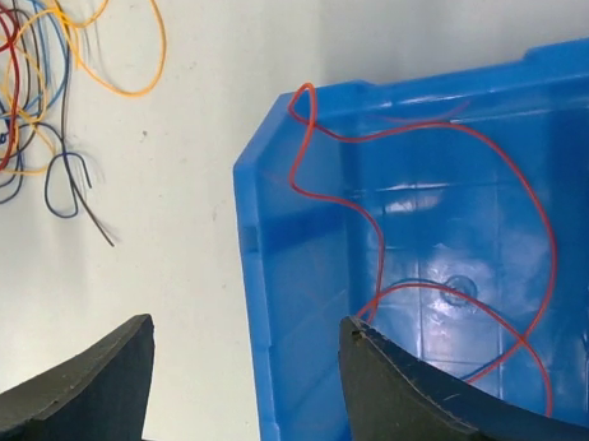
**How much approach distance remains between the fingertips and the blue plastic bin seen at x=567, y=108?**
12.8 centimetres

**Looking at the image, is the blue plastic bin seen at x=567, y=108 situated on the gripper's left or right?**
right

